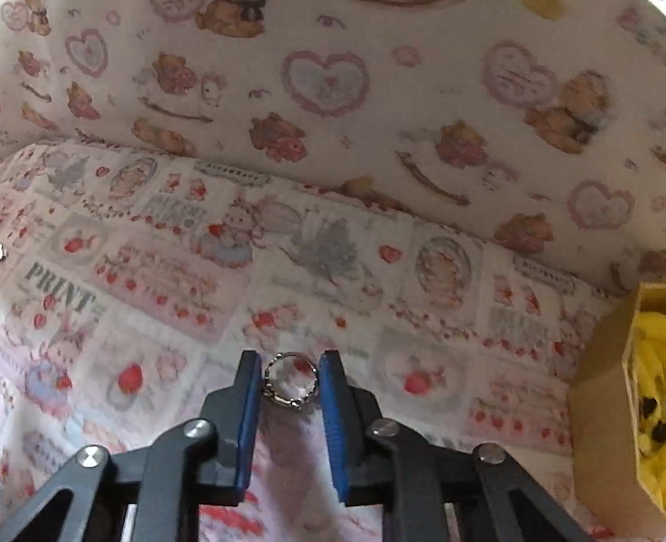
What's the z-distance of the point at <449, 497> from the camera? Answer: Looks like 6.8cm.
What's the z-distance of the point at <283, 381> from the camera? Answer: Looks like 12.5cm.
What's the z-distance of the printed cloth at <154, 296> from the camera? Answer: Looks like 13.7cm.
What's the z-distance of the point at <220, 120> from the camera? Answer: Looks like 15.5cm.
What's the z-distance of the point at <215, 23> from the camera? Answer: Looks like 11.0cm.
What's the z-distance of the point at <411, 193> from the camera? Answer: Looks like 16.4cm.
